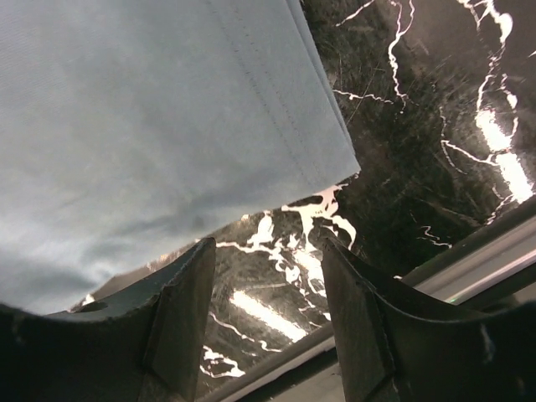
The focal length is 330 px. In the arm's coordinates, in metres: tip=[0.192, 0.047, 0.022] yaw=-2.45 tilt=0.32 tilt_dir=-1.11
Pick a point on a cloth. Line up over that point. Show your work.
Cloth: pixel (161, 121)
Spot straight below the gripper: (265, 224)
Error right in the picture ≈ -0.039 m
Error up in the picture ≈ 0.056 m
Picture right, in the arm's axes = (cos(yaw), sin(yaw)) = (cos(-2.45), sin(-2.45)) = (-0.770, -0.638)
Picture up, in the arm's axes = (-sin(yaw), cos(yaw)) = (0.638, -0.770)
Move = error right × picture right + error up × picture up = -0.039 × (-0.770, -0.638) + 0.056 × (0.638, -0.770) = (0.066, -0.018) m
New position = tip + move = (0.192, 0.047) + (0.066, -0.018) = (0.258, 0.029) m
Distance to move = √(0.066² + (-0.018)²) = 0.068 m
Already lined up (within 0.02 m)? 0.068 ≥ 0.02, so no
